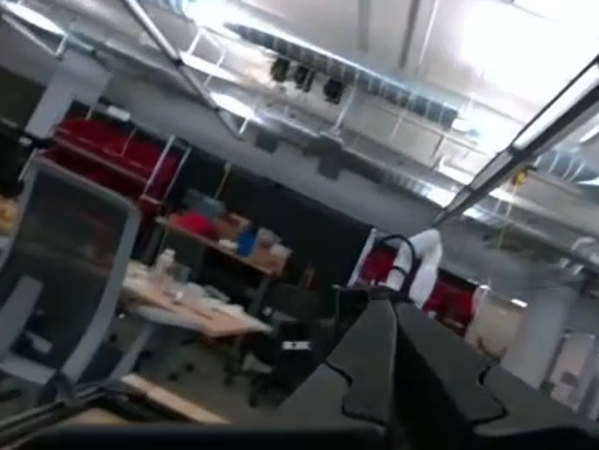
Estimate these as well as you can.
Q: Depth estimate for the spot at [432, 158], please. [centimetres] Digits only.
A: 455.3
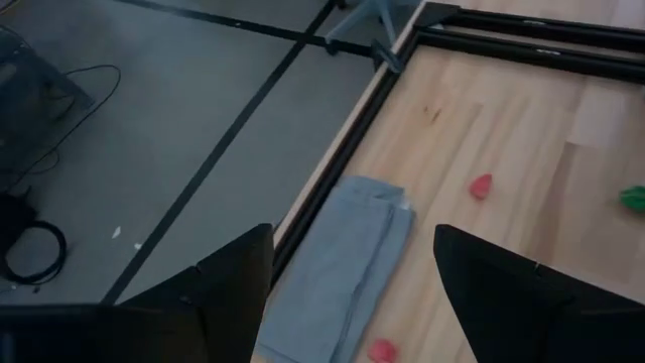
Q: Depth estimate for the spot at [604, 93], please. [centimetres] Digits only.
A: 43.4
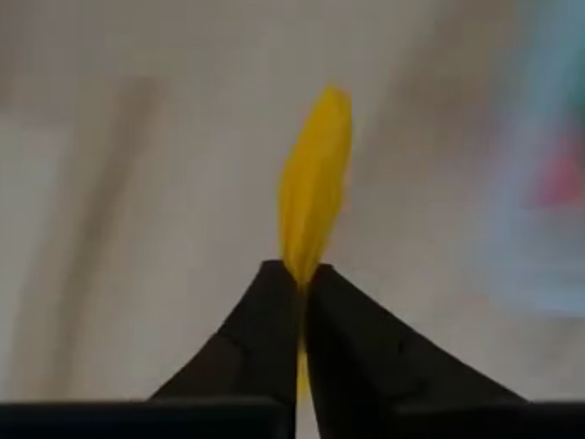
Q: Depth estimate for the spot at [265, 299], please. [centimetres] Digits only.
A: 8.8
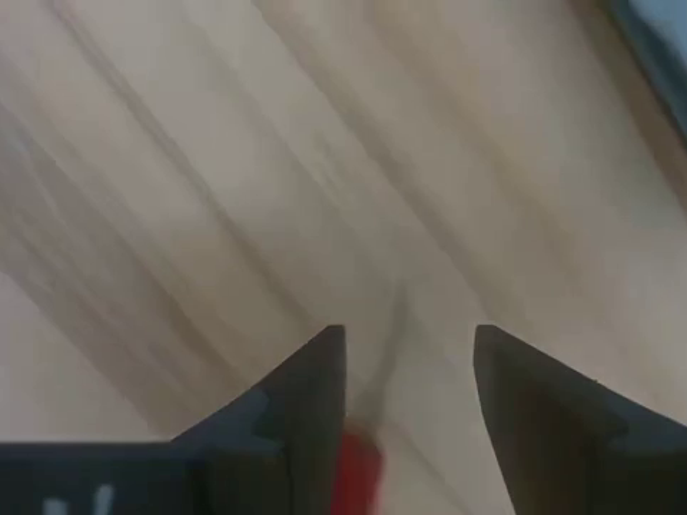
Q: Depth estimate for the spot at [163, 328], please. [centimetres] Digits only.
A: 12.1
